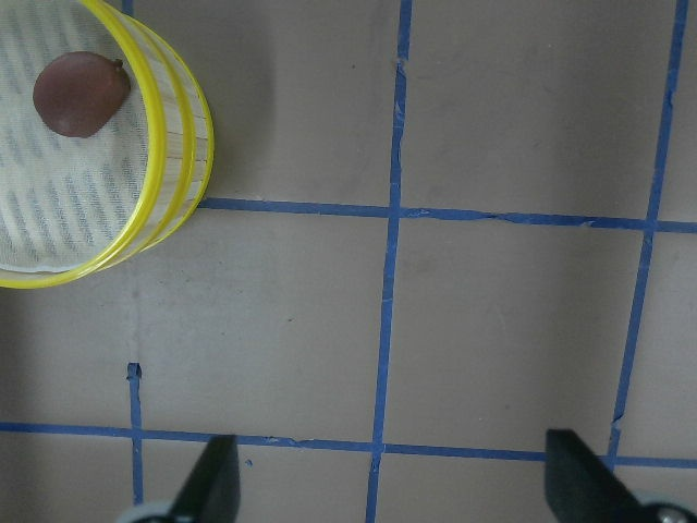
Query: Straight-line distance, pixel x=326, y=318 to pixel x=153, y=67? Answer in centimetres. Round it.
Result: Looks like 26 centimetres.
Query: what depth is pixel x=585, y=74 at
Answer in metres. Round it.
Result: Estimated at 0.44 metres.
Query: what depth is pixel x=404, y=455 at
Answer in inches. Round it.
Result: The depth is 20 inches.
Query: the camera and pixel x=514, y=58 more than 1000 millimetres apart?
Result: No.
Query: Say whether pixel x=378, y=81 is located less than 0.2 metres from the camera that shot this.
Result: No.
